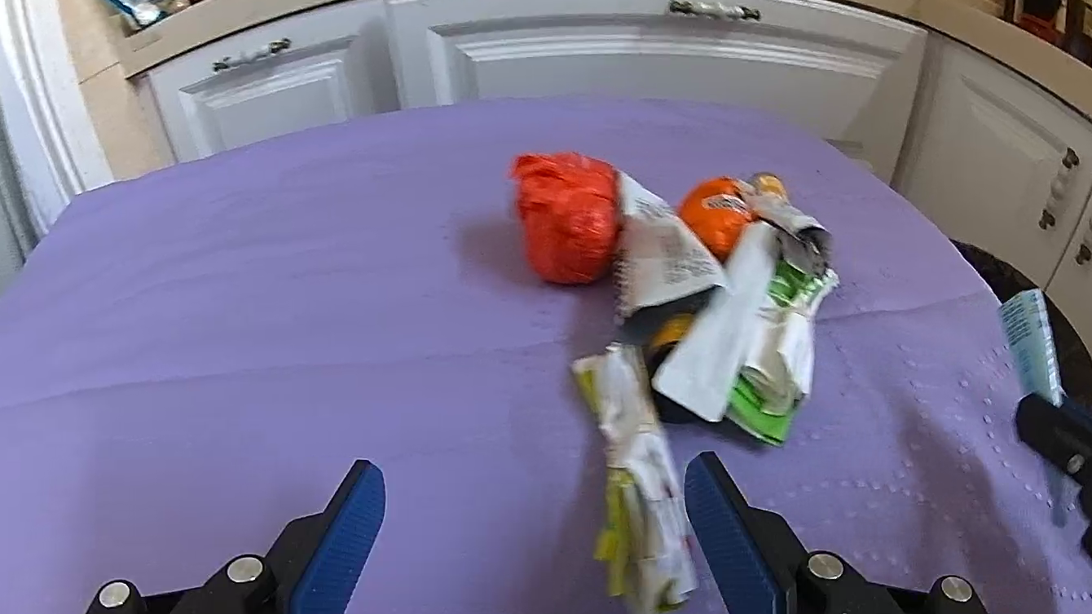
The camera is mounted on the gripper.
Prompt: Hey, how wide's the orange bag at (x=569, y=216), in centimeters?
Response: about 4.1 centimeters

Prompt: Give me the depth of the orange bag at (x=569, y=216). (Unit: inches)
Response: about 7.7 inches

